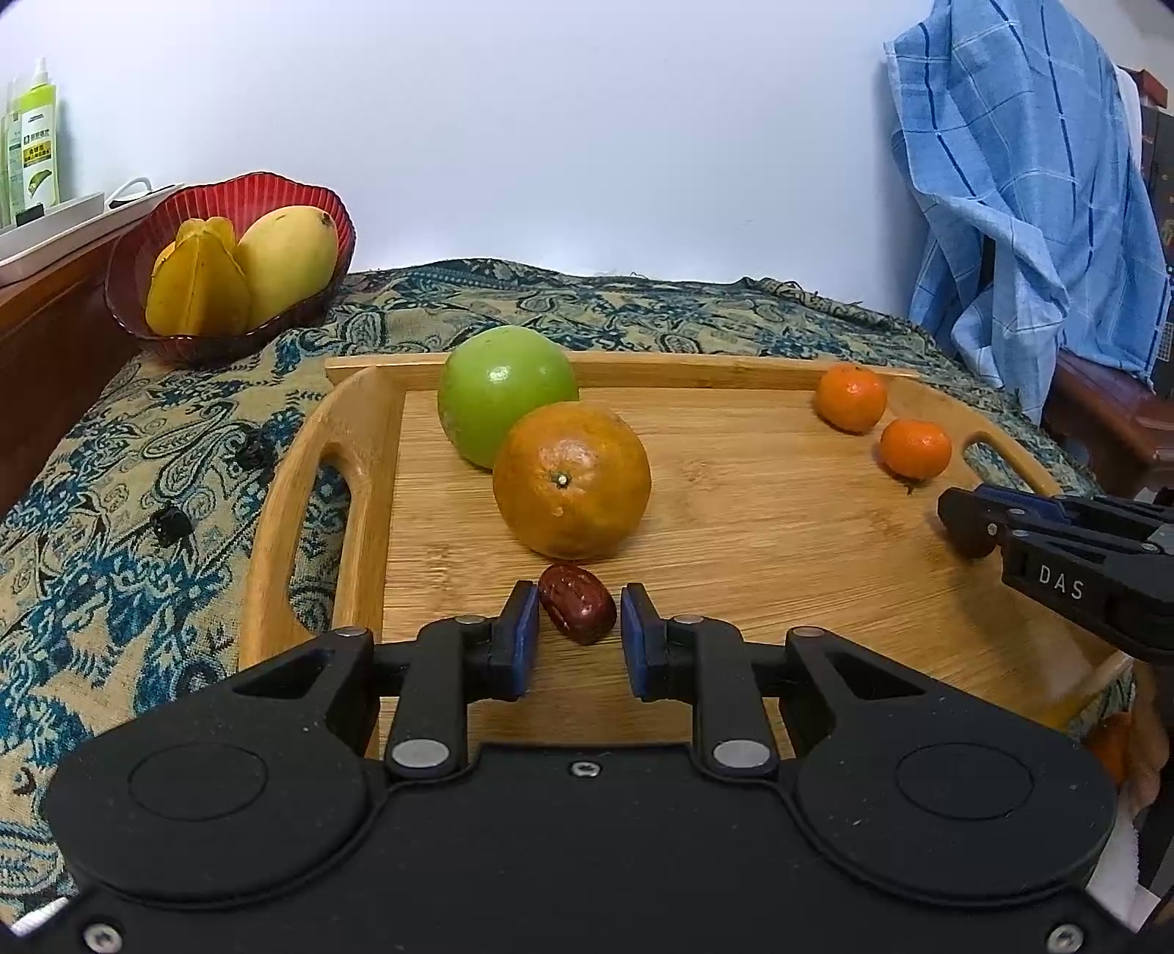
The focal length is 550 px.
the brownish orange fruit at column 572, row 478 aperture needed: 52 mm
the wrinkled red date at column 572, row 594 width (real): 19 mm
the wooden tray at column 776, row 521 camera distance: 225 mm
range to the brownish orange fruit at column 572, row 478: 170 mm
farther item, the wrinkled red date at column 572, row 594 vs the green apple at column 503, row 372: the green apple
